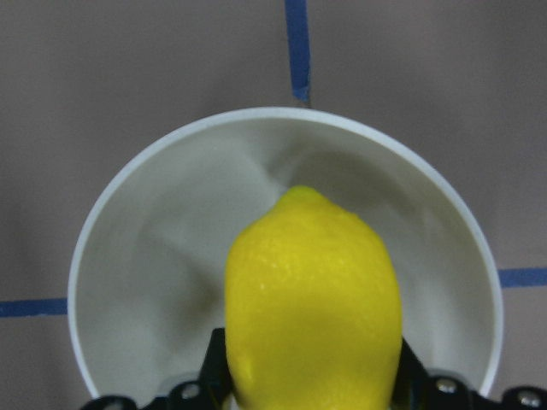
At what distance from the camera does pixel [96, 360] appear?
A) 15.2cm
B) 10.8cm
=> A) 15.2cm
Looking at this photo, what's the depth of pixel [507, 108]?
A) 11.7cm
B) 18.3cm
=> B) 18.3cm
How far off is pixel [352, 75] from whoever took this picture?
A) 127.8cm
B) 67.4cm
C) 35.5cm
D) 18.7cm
=> D) 18.7cm
In this picture, how far from the camera is pixel [17, 120]?
A) 65.1cm
B) 36.9cm
C) 114.6cm
D) 21.0cm
=> D) 21.0cm
What's the depth of pixel [14, 27] in this frame?
A) 40.5cm
B) 10.0cm
C) 20.1cm
=> C) 20.1cm
